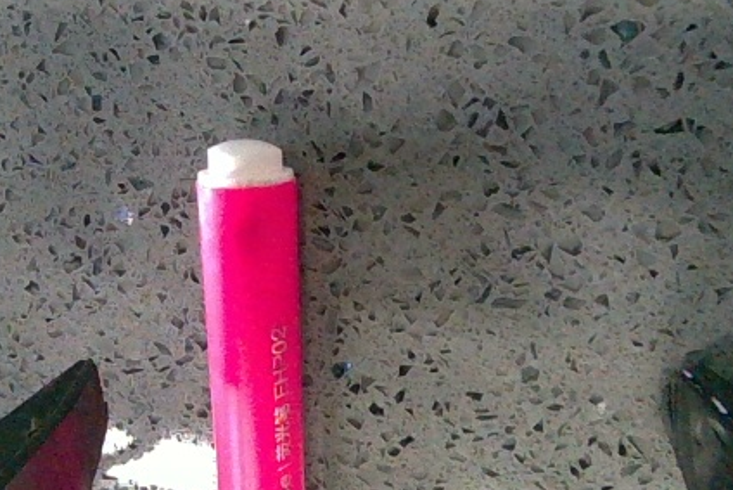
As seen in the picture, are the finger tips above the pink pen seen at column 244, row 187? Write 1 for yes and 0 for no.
0
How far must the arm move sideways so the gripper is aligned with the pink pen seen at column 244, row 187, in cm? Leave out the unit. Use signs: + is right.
-2
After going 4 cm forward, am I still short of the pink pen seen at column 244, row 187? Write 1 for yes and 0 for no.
0
